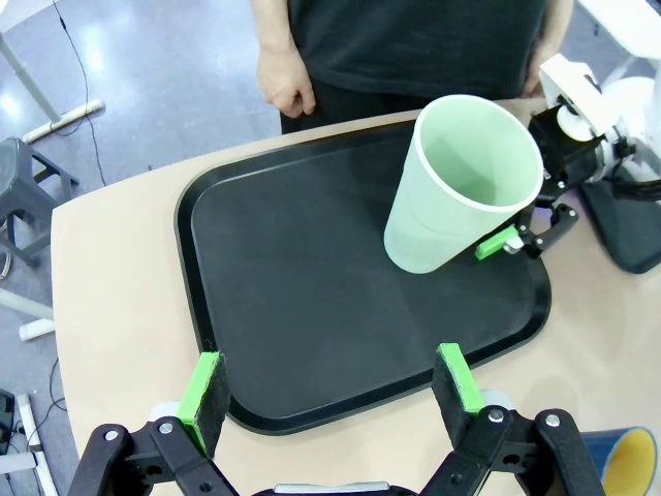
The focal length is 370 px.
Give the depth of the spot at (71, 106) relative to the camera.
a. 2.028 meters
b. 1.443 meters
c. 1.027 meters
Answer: b
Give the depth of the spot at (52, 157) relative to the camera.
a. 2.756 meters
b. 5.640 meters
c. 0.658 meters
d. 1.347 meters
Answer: d
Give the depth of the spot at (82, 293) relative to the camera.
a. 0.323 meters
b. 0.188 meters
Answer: a
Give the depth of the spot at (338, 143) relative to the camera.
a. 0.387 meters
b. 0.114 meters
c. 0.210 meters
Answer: a
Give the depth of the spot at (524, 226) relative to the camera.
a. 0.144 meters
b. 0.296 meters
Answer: b
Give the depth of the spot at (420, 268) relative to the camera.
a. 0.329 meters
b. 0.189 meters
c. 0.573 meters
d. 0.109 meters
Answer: a
